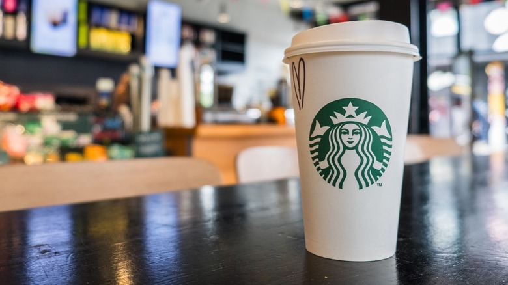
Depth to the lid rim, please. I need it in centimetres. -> 42.8 cm
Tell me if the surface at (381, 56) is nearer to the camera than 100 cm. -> Yes
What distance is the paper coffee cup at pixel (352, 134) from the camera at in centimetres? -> 43.7 cm
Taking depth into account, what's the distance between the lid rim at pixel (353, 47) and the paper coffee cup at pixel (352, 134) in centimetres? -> 5.8 cm
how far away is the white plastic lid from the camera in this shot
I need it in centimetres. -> 43.0 cm
